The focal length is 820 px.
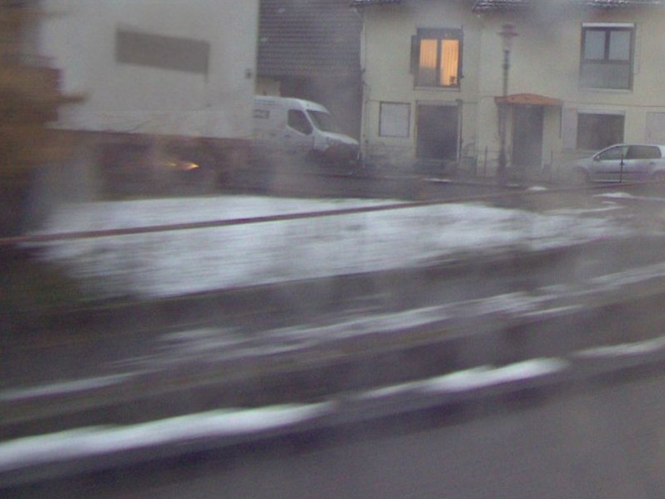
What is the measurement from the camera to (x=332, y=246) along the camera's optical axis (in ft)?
25.6

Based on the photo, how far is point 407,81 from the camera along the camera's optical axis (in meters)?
30.8

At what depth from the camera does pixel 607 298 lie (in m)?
6.69

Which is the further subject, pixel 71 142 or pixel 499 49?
pixel 499 49

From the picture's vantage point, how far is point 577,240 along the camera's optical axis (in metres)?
8.55

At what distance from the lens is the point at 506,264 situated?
26.3 feet

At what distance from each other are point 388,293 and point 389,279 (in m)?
0.41

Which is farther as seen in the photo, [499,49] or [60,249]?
[499,49]

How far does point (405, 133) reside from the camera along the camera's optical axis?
31093 millimetres

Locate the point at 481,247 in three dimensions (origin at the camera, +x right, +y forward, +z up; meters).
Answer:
(1.51, 8.14, 0.01)

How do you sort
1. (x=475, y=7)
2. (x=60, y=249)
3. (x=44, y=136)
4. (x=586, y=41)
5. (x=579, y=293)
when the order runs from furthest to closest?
(x=475, y=7) > (x=586, y=41) > (x=60, y=249) > (x=579, y=293) > (x=44, y=136)

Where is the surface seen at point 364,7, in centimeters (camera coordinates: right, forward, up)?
(124, 3109, 891)

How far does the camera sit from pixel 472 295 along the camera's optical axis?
22.1 feet

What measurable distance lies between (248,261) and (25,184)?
1855mm

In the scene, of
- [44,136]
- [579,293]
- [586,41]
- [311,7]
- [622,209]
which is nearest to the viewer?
[44,136]

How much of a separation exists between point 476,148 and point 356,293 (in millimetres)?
22535

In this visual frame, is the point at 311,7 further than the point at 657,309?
Yes

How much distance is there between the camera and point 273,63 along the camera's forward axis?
32.6 m

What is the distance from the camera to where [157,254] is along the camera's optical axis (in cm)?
740

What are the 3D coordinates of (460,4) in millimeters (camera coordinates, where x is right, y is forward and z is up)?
(4771, 29767, 8789)

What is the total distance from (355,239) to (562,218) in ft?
10.3

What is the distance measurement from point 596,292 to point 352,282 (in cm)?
210

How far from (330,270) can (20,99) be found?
270 cm
